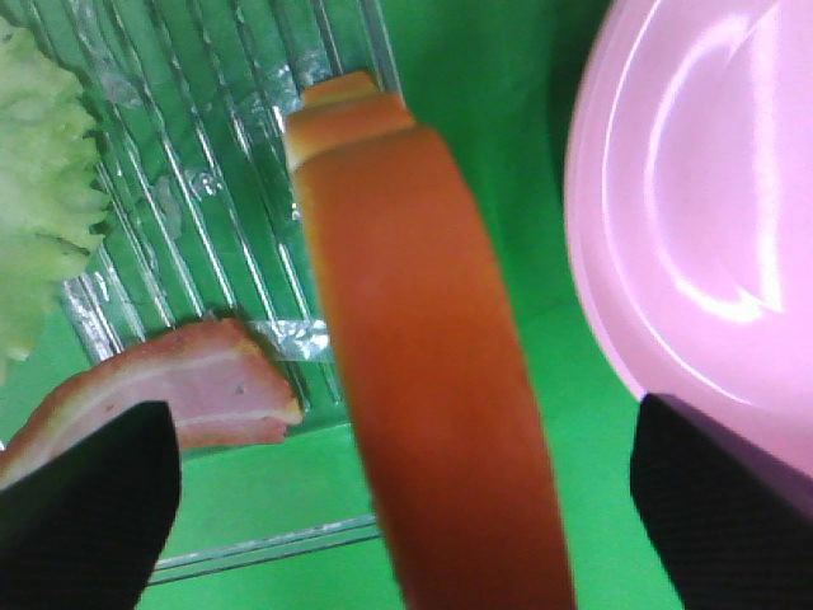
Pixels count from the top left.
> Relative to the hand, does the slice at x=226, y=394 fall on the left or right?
left
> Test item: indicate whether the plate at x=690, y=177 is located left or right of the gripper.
right
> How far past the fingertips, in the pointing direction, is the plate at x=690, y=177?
about 7.7 cm
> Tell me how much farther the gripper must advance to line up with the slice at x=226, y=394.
about 8.0 cm
